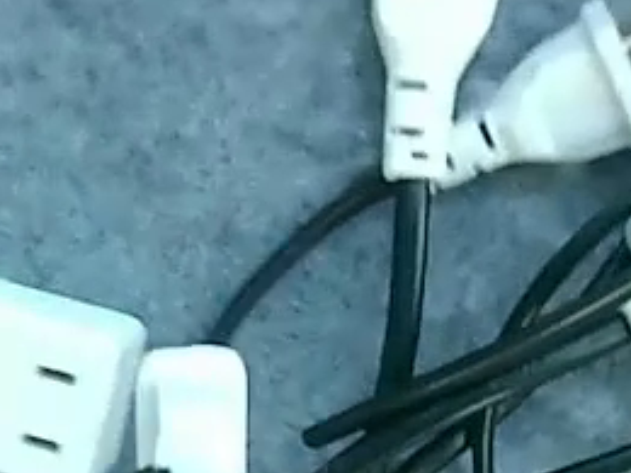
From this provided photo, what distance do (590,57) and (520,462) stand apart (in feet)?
0.239

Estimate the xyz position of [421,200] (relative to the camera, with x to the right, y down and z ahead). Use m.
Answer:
(0.018, -0.006, 0.185)

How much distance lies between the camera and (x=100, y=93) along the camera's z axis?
205 mm

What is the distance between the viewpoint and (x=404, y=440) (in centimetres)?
17.8

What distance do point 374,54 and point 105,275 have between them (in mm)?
65

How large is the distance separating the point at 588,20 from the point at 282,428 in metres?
0.089

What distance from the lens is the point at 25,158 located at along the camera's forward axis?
207 millimetres

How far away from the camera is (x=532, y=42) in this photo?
19.5 cm

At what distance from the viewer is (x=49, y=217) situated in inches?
8.16

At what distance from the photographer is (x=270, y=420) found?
20.4cm

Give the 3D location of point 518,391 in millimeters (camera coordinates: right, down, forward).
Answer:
(32, 25, 175)

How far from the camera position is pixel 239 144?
0.664ft

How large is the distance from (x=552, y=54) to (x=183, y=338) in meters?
0.083

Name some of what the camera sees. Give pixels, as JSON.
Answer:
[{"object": "white plug", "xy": [195, 418]}]

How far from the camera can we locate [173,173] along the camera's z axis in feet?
0.670
